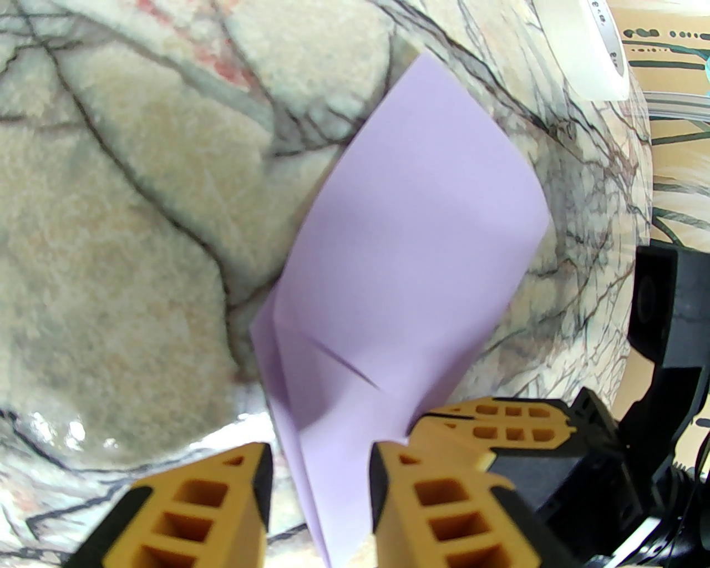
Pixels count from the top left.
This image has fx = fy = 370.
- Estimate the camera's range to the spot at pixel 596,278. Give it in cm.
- about 23.4 cm
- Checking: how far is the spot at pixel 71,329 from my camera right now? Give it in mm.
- about 74 mm
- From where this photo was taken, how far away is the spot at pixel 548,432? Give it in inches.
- about 4.3 in
